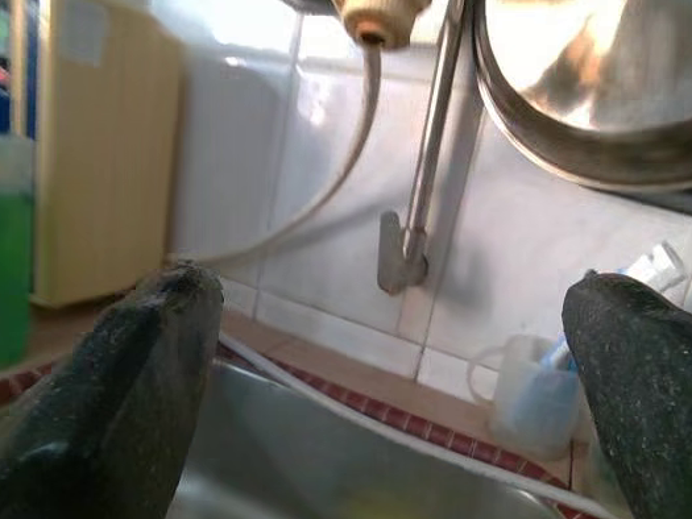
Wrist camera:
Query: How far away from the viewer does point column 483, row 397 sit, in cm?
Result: I'd say 48.0 cm.
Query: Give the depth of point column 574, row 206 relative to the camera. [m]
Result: 0.436 m or so.
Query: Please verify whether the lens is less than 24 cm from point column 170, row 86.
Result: no
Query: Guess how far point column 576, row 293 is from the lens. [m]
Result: About 0.100 m from the camera.
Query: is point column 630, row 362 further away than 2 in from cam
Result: yes
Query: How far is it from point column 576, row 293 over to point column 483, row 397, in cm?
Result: Somewhere around 40.6 cm.
